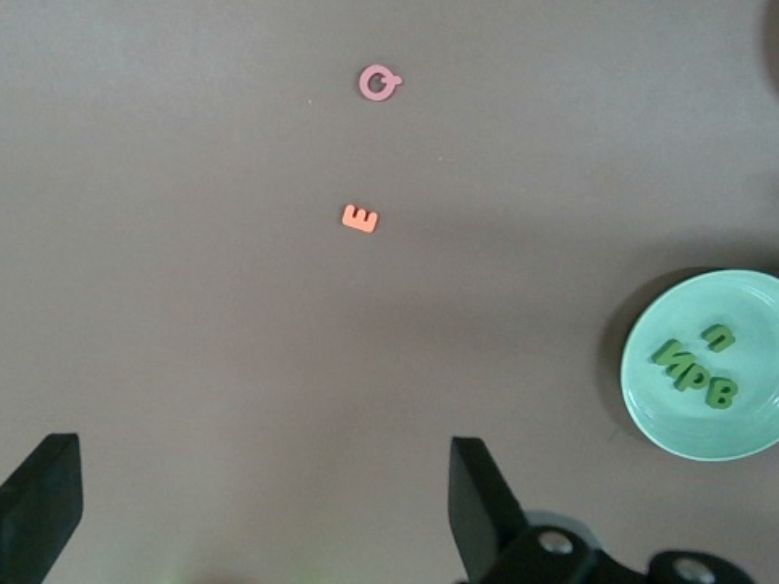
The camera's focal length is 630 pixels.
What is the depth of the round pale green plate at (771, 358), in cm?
65.3
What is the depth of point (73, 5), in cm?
59.0
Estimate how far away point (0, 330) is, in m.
0.65
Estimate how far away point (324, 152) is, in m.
0.61
